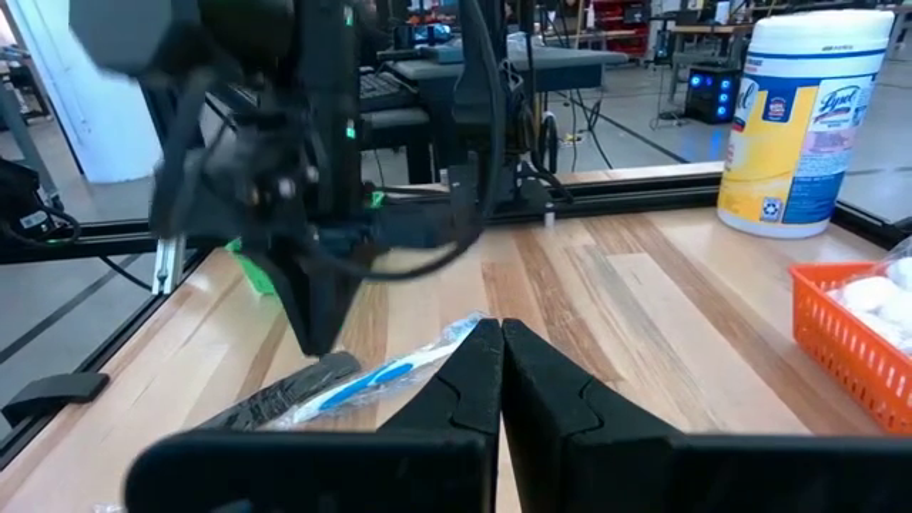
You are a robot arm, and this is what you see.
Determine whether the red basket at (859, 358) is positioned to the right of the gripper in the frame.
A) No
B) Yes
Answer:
B)
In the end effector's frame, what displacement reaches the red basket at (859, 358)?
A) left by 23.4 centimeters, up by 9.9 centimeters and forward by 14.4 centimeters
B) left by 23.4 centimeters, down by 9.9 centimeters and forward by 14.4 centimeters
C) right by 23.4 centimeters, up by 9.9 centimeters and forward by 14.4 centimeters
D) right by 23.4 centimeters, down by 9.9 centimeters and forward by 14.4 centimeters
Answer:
D)
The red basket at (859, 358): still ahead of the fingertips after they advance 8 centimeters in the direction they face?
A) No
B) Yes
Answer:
B)
